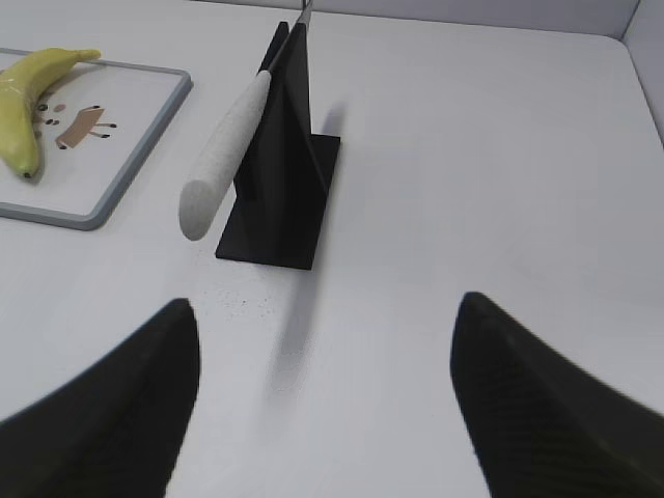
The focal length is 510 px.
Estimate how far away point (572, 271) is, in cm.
40.5
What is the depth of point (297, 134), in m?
0.392
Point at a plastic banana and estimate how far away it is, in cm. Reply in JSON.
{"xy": [24, 82], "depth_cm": 49.4}
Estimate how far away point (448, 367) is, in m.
0.354
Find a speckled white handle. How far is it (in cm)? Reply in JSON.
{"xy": [220, 160], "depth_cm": 26.8}
